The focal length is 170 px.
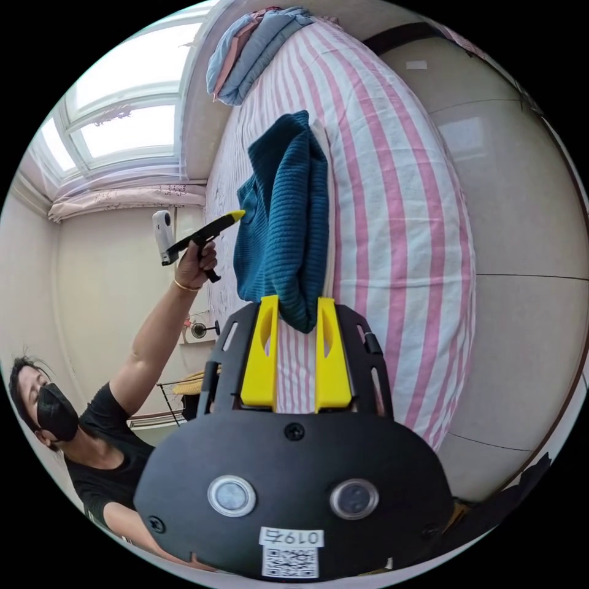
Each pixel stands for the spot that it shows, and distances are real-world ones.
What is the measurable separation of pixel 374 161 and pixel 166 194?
2.565m

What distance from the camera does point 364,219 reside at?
165mm

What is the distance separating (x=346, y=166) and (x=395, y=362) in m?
0.230

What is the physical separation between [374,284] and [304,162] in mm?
167

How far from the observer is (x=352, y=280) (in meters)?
0.188

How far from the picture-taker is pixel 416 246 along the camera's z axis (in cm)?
13.2

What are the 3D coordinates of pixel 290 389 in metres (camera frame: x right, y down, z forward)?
(-0.014, 0.182, 0.325)

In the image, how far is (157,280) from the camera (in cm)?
194.9

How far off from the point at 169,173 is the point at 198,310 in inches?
74.29

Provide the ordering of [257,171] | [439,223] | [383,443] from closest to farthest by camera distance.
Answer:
[383,443]
[439,223]
[257,171]

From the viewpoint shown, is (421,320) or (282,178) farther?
(282,178)

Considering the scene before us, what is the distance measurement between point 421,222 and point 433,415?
218 mm

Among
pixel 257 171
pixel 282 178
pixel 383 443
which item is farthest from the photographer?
pixel 257 171

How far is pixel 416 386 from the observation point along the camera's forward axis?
14.4cm

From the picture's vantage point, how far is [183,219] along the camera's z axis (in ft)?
6.557

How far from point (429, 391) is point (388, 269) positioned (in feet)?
0.462

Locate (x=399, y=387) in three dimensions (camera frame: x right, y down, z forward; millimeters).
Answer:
(111, 95, 155)

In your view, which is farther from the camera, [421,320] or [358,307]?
[358,307]

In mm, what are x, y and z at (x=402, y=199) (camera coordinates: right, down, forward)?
(101, -97, 131)

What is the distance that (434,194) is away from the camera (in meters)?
0.111

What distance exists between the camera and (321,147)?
17.8 cm

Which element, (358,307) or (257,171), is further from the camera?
(257,171)

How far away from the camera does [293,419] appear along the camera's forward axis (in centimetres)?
4.8
